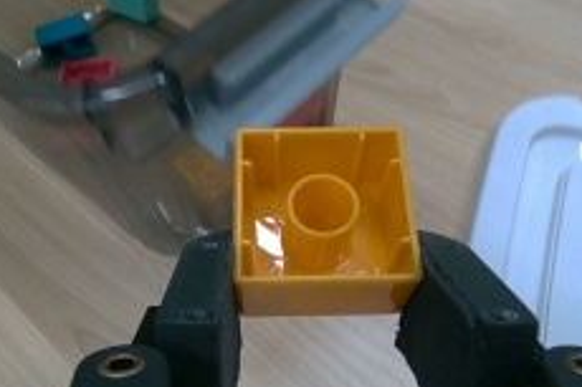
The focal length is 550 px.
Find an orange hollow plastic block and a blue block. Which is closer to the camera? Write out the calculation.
Orange hollow plastic block: at (320, 198), depth ~ 11.0 cm
Blue block: at (64, 34), depth ~ 33.5 cm
Compare the depths: 11.0 < 33.5
Answer: orange hollow plastic block
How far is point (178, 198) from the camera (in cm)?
22.3
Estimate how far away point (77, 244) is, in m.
0.281
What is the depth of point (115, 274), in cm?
27.0
